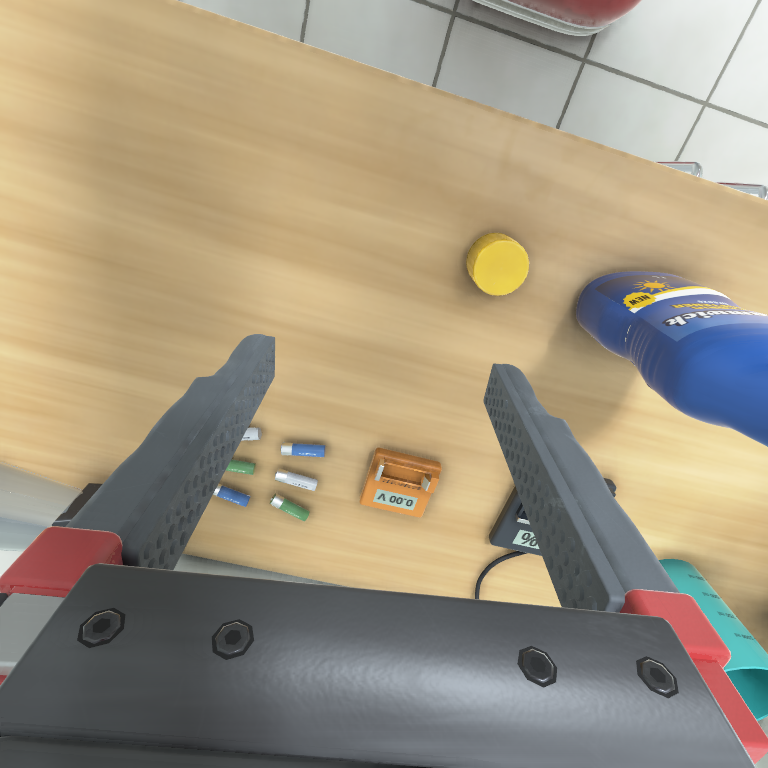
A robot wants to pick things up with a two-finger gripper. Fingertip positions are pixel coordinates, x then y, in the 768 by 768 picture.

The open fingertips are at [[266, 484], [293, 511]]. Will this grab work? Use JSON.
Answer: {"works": false, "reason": "finger_hits_object"}

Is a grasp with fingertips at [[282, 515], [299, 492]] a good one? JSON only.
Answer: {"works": true}

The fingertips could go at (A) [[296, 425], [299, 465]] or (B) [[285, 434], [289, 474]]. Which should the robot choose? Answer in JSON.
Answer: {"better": "A", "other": "blocked"}

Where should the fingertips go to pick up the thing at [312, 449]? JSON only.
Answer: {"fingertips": [[303, 434], [304, 458]]}

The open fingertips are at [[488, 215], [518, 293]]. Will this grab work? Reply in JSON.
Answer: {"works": true}

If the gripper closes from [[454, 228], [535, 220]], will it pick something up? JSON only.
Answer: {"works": false, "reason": "slips"}

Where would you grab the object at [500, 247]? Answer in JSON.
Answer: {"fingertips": [[466, 288], [523, 230]]}

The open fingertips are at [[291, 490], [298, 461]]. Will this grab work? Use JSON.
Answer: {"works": true}

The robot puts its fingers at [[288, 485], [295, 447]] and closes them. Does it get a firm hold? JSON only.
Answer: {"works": false, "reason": "blocked"}

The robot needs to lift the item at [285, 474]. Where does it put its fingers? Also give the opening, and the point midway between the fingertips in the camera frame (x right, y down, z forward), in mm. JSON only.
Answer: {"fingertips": [[294, 489], [298, 462]], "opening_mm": 40, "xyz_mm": [-105, 110, 529]}

